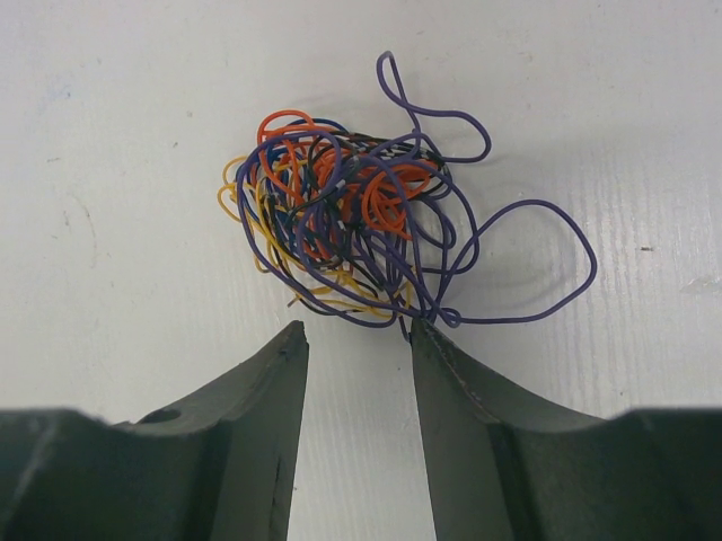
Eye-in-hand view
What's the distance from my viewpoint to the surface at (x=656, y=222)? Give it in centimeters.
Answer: 15.7 centimeters
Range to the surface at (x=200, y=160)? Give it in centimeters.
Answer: 21.6 centimeters
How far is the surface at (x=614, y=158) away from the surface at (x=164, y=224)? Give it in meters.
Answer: 0.206 meters
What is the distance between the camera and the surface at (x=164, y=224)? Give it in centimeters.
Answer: 22.5 centimeters
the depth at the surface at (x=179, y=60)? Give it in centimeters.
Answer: 21.5 centimeters
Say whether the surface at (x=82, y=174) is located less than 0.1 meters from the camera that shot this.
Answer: No
